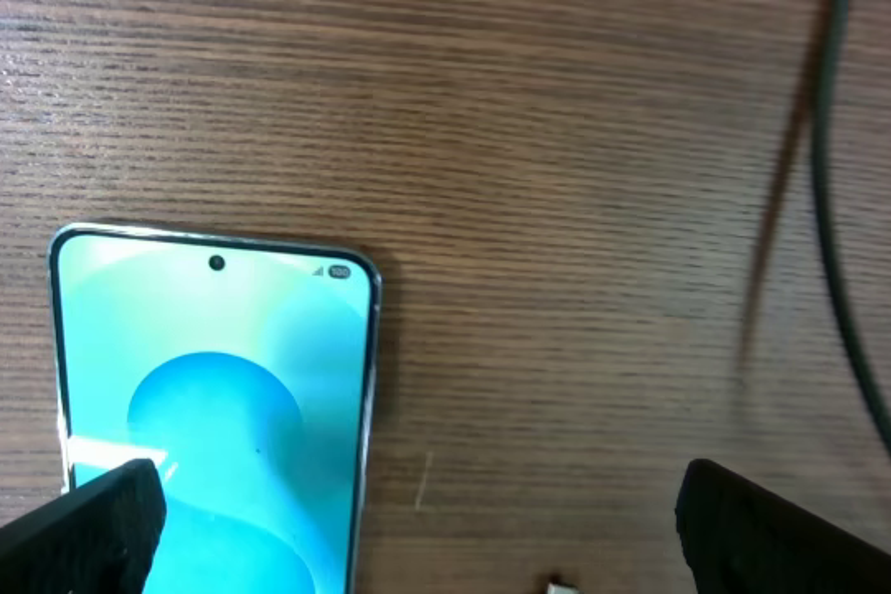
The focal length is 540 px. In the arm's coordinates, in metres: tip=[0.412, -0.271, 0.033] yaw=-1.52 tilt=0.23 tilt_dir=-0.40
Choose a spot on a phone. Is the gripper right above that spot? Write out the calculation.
Phone: pixel (218, 327)
Going straight down, the gripper lands at: (405, 389)
Error right in the image: about -0.042 m
Error up in the image: about 0.020 m
Image right, in the arm's axes = (cos(yaw), sin(yaw)) = (cos(-1.52), sin(-1.52)) = (0.051, -0.999)
Image up, in the arm's axes = (-sin(yaw), cos(yaw)) = (0.999, 0.051)
Move = error right * image right + error up * image up = -0.042 * (0.051, -0.999) + 0.020 * (0.999, 0.051) = (0.018, 0.043) m
Target = tip + move = (0.412, -0.271) + (0.018, 0.043) = (0.430, -0.228) m
Length of the move = sqrt(0.018^2 + 0.043^2) = 0.047 m
Lined up (within 0.02 m)? 0.047 >= 0.02, so no
